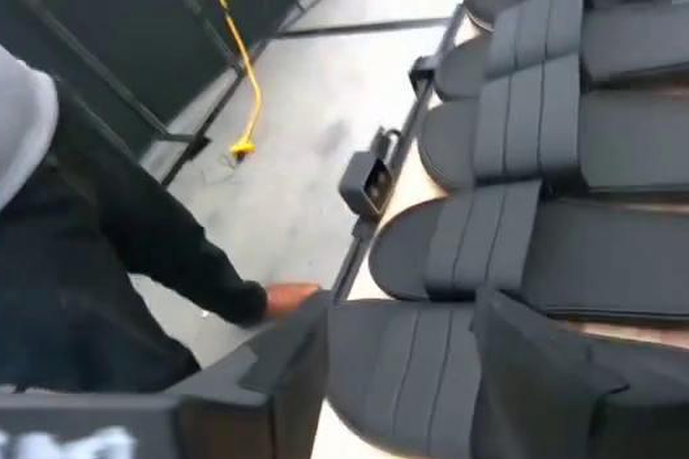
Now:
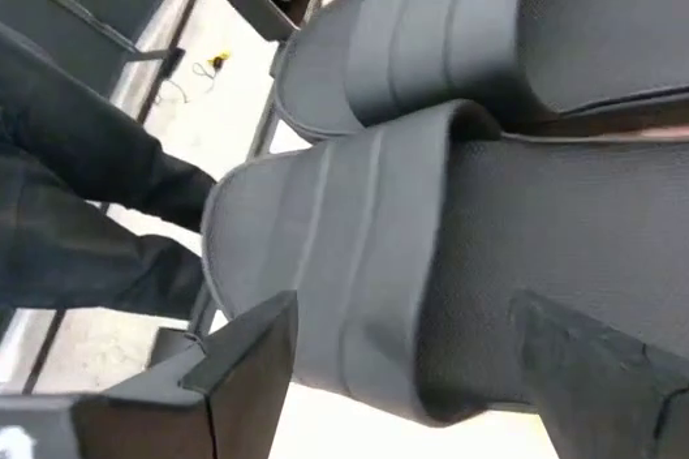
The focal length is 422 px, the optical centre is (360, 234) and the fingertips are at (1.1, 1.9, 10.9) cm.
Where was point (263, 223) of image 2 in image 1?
[366, 350]
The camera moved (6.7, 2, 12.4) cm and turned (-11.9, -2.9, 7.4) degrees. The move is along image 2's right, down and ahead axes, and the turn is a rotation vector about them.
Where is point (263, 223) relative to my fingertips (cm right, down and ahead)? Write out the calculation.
Same point in image 1: (366, 350)
Lens distortion: small
Without the rotation = (366, 350) rotated by (11.9, 2.9, -7.4) degrees = (396, 257)
Parallax in x = 396 - 263 = 133 px
Pixels from centre = 396 - 360 = 36 px
Depth = (focal length * move right - pixels from centre * move ahead) / parallax = (422 * 6.7 - 36 * 12.4) / 133 = (2827.4 - 446.4) / 133 = 2381 / 133 = 17.9 cm
Right of the camera = (x - centre x) * depth / focal length = (263 - 360) * 17.9 / 422 = -4.1 cm
Down from the camera = (y - centre y) * depth / focal length = (223 - 234) * 17.9 / 422 = -0.5 cm
Offset = (right, down, depth) - fingertips = (-4.1, -0.5, 17.9) - (1.1, 1.9, 10.9) = (-5.2, -2.4, 7.0) cm
Between the fingers? no
